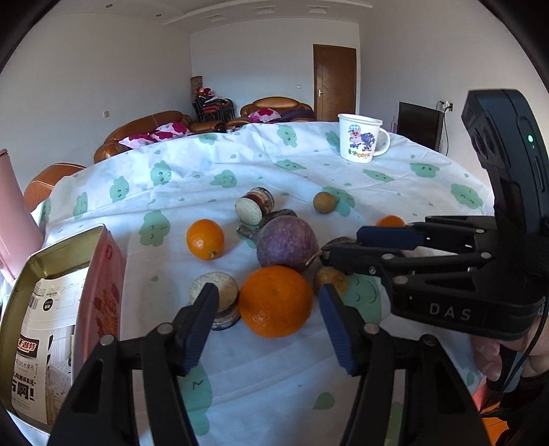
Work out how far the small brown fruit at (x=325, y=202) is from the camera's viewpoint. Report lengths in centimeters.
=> 23.5 centimeters
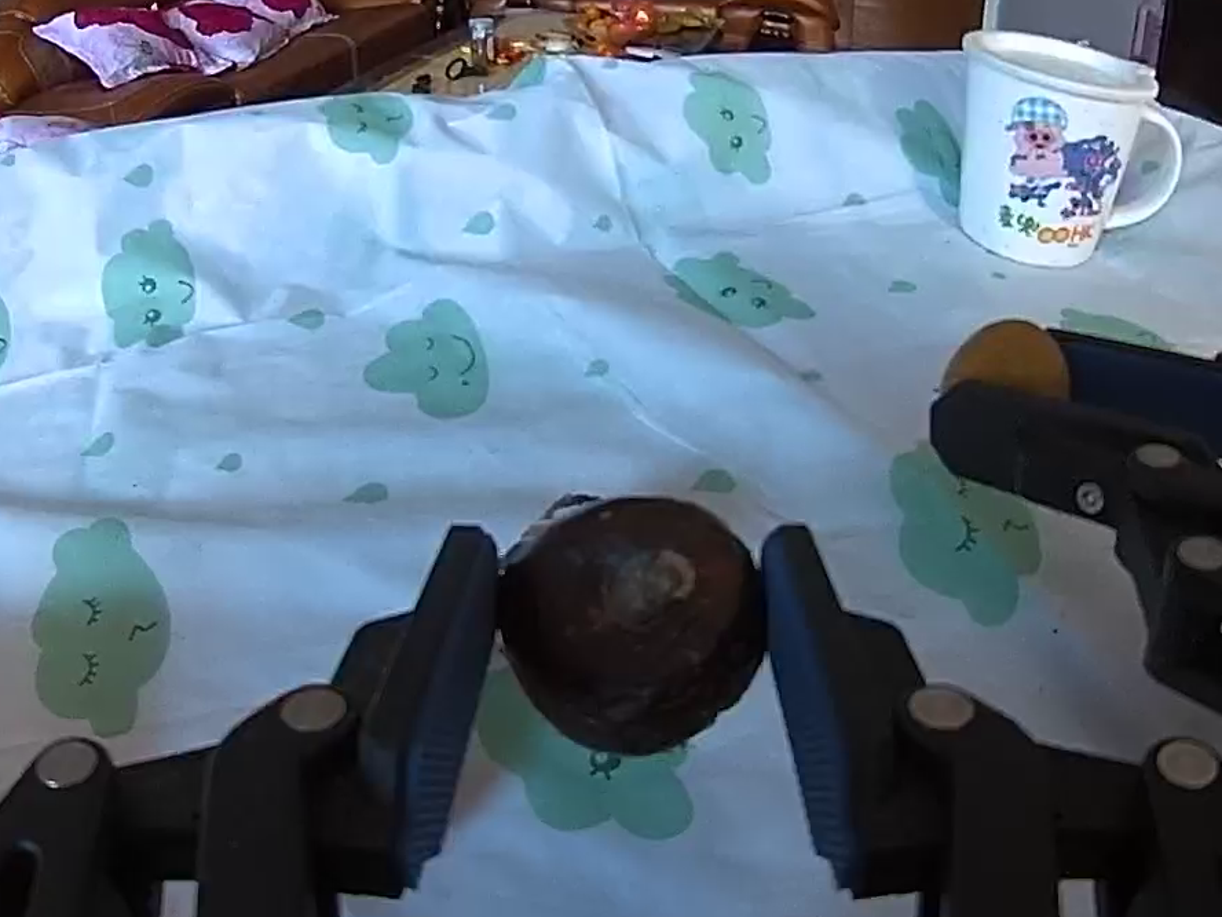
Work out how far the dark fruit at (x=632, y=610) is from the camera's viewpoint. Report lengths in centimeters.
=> 10.8 centimeters
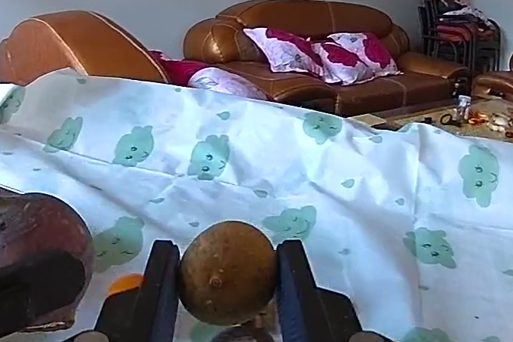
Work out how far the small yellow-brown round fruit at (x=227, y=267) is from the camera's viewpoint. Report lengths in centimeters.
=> 10.8 centimeters
